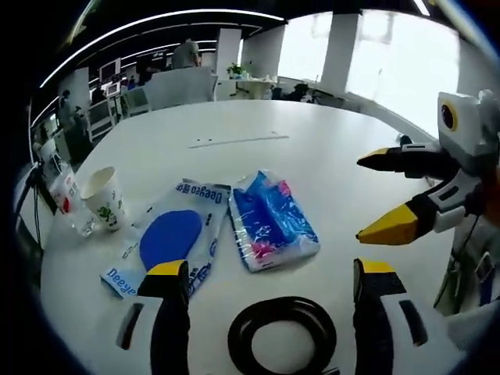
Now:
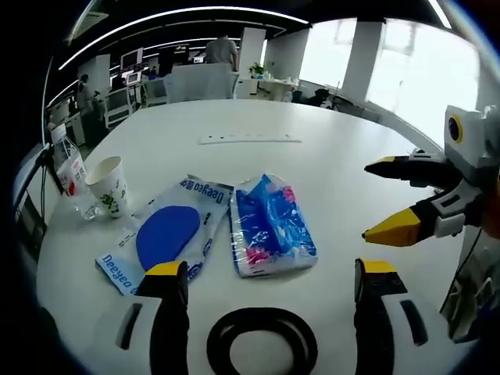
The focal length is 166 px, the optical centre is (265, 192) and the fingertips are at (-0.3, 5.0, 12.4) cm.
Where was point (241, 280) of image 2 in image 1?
[251, 275]
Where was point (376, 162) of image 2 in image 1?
[369, 155]
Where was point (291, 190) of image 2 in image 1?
[285, 184]
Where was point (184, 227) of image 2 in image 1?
[187, 231]
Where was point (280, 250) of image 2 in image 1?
[286, 240]
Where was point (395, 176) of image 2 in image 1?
[389, 168]
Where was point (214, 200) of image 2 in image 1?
[213, 201]
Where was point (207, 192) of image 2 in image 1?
[205, 194]
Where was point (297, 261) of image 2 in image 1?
[303, 250]
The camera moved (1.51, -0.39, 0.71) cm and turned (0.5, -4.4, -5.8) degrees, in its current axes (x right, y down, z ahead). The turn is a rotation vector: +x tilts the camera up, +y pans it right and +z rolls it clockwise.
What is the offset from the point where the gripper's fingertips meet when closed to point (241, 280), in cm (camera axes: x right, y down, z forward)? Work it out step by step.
Same point in image 1: (251, 275)
Lens distortion: too large to triangulate
Estimated depth: about 16.8 cm
Right of the camera: about -2.8 cm
Down from the camera: about 10.1 cm
From the fingertips = (right, down, depth) - fingertips = (-2.8, 10.1, 16.8) - (-0.3, 5.0, 12.4) = (-2.5, 5.1, 4.4) cm
Between the fingers? no
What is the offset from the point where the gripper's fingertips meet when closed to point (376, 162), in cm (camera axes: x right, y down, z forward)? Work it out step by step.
Same point in image 1: (369, 155)
Lens distortion: too large to triangulate
Estimated depth: about 18.1 cm
Right of the camera: about 14.7 cm
Down from the camera: about -4.0 cm
From the fingertips = (right, down, depth) - fingertips = (14.7, -4.0, 18.1) - (-0.3, 5.0, 12.4) = (15.0, -9.0, 5.7) cm
Between the fingers? no
